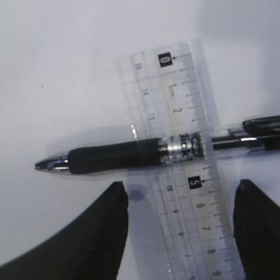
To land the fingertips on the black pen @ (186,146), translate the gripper 0.3 centimetres to the right, 1.9 centimetres up and 0.2 centimetres forward.
